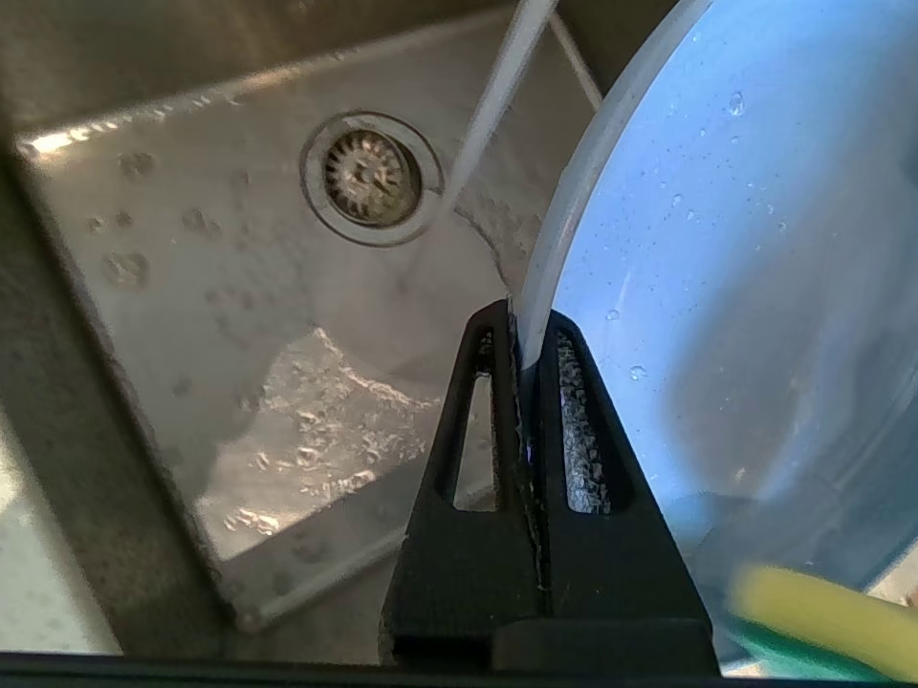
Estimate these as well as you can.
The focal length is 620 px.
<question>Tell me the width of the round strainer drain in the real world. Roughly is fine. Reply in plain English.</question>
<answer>The round strainer drain has a width of 0.11 metres.</answer>
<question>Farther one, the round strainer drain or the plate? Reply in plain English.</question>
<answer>Measured from the camera, the farther of the round strainer drain and the plate is the round strainer drain.</answer>
